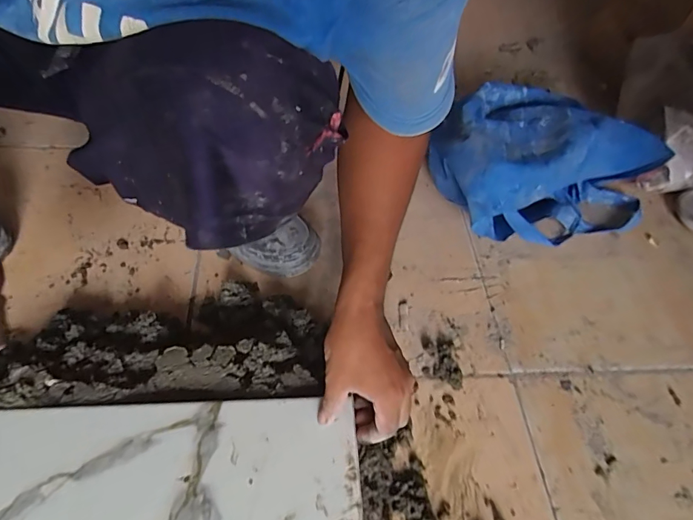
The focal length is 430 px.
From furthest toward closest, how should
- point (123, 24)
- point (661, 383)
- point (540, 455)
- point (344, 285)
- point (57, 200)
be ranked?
1. point (57, 200)
2. point (661, 383)
3. point (540, 455)
4. point (344, 285)
5. point (123, 24)

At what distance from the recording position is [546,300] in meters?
0.606

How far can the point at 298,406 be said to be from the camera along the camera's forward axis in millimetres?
422

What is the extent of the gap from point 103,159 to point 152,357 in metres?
0.260

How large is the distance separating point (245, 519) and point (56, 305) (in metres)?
0.364

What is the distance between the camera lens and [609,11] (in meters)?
0.944

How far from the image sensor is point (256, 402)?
1.382 ft

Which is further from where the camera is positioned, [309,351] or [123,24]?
[309,351]

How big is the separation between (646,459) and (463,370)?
219mm

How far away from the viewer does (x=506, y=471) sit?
0.470m

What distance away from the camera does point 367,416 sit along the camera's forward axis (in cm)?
41.7

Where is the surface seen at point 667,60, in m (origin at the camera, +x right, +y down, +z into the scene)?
(0.568, -0.353, 0.765)

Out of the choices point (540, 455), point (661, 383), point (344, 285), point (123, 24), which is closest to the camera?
point (123, 24)

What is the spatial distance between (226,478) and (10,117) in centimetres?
70.9

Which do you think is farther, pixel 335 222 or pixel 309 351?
pixel 335 222

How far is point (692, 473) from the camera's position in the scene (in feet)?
1.609

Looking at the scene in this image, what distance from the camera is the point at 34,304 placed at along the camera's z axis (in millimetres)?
522

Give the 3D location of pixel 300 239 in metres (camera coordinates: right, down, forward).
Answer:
(-0.062, -0.028, 0.563)

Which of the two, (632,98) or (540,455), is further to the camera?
(632,98)

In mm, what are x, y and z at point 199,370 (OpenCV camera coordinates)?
(-153, 115, 442)

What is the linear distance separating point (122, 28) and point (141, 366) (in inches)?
13.59

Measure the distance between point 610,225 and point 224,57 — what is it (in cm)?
71.7

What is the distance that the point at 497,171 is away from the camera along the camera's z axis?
0.578 m
